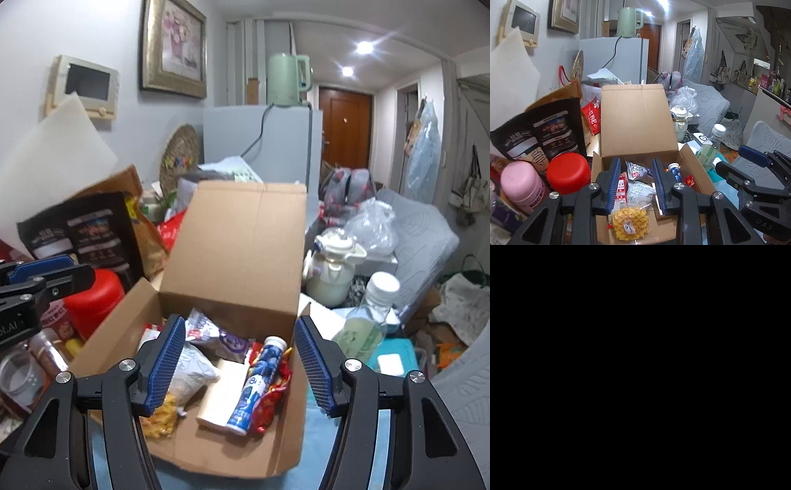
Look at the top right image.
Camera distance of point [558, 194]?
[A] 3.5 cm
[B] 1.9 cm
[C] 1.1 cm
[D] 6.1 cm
D
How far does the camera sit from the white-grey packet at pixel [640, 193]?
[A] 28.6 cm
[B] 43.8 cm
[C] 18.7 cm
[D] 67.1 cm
A
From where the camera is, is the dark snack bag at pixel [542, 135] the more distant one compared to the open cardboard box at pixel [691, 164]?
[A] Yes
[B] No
B
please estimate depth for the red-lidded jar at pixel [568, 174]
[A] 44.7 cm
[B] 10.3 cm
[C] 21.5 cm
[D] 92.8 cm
C
